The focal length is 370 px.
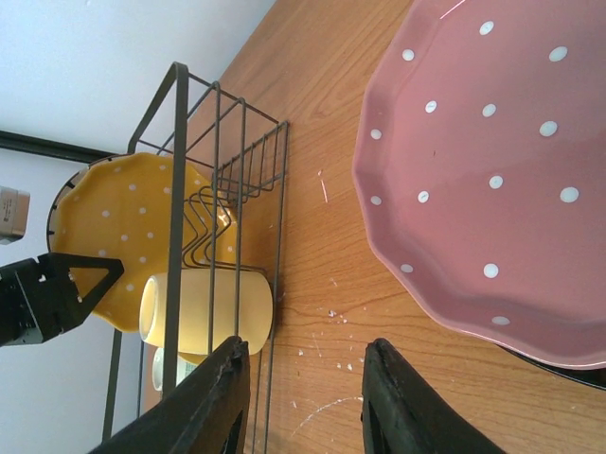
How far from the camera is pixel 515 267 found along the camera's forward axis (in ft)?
0.52

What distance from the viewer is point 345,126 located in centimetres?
31.5

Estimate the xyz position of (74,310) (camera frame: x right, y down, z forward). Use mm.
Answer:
(-194, 73, 312)

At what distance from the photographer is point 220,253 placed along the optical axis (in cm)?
43.9

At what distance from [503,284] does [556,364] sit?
0.130ft

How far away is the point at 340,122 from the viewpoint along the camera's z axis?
0.32m

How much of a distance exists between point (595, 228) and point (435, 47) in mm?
125

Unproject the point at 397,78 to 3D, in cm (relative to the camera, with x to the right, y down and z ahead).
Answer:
(5.5, -8.6, 21.6)

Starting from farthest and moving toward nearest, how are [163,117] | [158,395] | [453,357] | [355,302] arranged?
[163,117], [158,395], [355,302], [453,357]

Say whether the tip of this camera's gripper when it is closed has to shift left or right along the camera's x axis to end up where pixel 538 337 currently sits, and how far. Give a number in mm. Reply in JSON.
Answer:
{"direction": "right", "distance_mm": 87}

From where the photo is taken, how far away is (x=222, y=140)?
1.822 feet

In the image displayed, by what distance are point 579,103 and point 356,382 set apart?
0.709 ft

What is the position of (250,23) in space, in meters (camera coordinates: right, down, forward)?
(-0.071, -0.276, 0.502)

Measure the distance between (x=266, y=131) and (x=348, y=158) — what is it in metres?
0.16

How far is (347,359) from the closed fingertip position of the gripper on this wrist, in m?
0.20

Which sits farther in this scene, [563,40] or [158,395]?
[158,395]

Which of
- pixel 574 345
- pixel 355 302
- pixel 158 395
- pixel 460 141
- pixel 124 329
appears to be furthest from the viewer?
pixel 158 395

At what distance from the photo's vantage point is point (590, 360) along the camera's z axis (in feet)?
0.40

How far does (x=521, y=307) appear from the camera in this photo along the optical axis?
0.15 meters

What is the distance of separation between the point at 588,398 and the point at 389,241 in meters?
0.11

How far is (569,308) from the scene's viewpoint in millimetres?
140

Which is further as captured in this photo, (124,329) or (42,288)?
(124,329)

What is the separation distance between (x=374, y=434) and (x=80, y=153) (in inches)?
37.01

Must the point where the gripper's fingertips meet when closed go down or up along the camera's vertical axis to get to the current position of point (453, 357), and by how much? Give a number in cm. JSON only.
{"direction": "down", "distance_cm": 4.2}

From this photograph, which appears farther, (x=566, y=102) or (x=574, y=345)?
(x=566, y=102)

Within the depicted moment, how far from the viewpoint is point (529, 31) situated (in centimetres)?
16.6

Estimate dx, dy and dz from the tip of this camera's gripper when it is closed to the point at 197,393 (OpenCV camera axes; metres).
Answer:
(-0.019, -0.004, -0.033)
